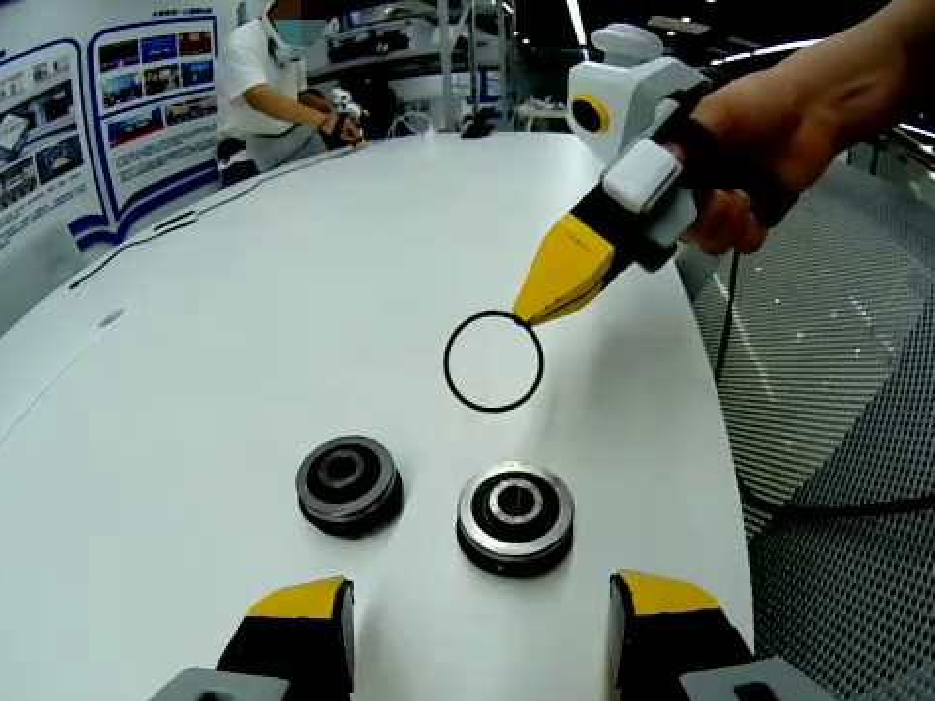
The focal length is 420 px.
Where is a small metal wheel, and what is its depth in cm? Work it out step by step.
Position in the image: (516, 507)
Edge pixels: (459, 515), (571, 522)
Size in the image = √((571 - 459)² + (522 - 515)²) = 112 px
True size ≈ 4.0 cm
Distance from the camera = focal length · true size / size in the image = 420 · 4.0 / 112 = 15.0 cm
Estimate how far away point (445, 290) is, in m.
0.317
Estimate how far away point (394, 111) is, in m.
2.139
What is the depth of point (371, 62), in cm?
180.9
